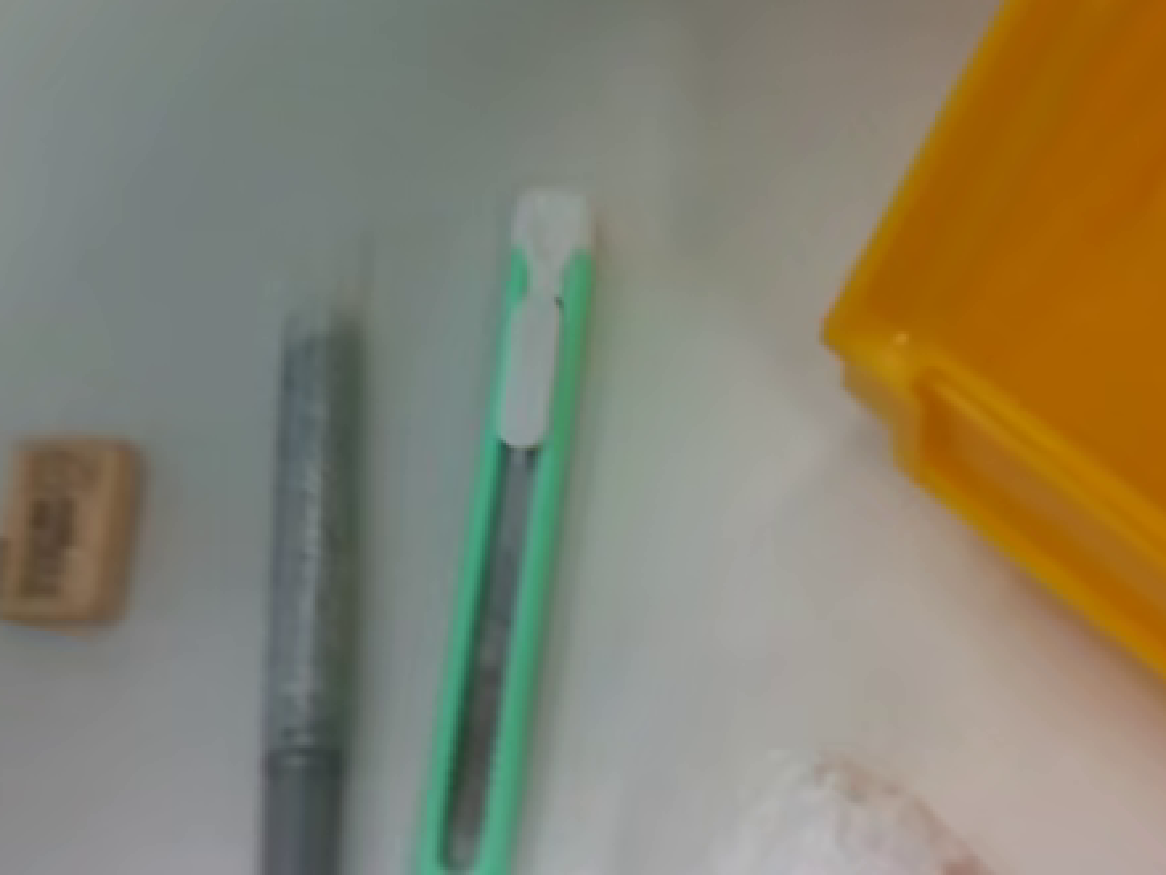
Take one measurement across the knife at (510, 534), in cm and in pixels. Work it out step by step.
Real size: about 1.5 cm
Opposite edges: (469, 528), (558, 542)
Size in pixels = sqrt((558 - 469)^2 + (542 - 528)^2) = 90 px
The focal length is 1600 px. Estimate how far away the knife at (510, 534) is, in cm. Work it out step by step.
Depth = focal length * real size / size in pixels = 1600 * 1.5 / 90 = 26.7 cm
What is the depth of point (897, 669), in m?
0.262
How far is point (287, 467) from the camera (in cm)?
28.4
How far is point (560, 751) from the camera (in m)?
0.265
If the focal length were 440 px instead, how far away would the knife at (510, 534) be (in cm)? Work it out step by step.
Depth = focal length * real size / size in pixels = 440 * 1.5 / 90 = 7.3 cm
